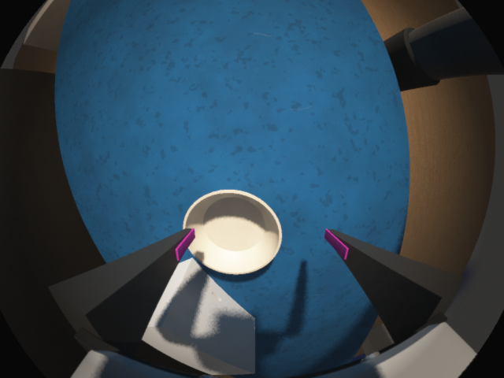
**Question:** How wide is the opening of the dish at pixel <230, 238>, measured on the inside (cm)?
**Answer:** 9

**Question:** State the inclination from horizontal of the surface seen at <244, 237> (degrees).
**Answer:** 0

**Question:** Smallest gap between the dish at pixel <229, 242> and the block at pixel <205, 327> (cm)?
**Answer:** 3

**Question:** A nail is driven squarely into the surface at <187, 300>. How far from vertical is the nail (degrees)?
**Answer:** 90

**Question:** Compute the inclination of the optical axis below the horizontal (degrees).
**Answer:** 73

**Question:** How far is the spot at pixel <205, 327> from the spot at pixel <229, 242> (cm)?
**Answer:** 11

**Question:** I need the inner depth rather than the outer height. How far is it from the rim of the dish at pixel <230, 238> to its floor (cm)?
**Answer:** 2

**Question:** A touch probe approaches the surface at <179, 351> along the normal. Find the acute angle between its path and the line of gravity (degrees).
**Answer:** 0

